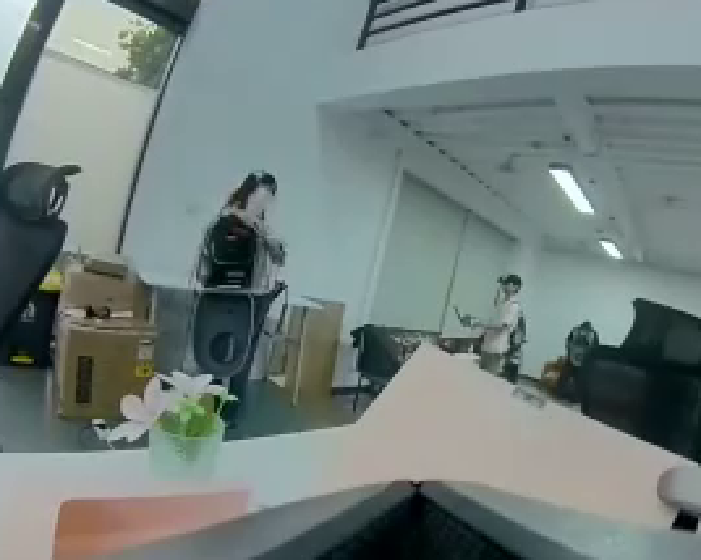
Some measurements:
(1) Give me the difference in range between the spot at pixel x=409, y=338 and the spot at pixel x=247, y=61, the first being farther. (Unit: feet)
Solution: approx. 5.0 ft
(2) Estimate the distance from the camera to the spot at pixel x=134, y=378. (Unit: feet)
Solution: approx. 6.2 ft
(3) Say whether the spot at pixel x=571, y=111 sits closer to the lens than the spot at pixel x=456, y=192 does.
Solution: yes
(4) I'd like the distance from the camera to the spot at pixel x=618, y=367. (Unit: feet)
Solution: approx. 2.6 ft
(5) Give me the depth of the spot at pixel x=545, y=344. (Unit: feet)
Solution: approx. 16.4 ft
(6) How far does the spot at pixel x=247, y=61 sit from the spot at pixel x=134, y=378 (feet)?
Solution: approx. 7.5 ft
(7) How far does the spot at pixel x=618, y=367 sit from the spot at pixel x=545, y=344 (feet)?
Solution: approx. 15.6 ft
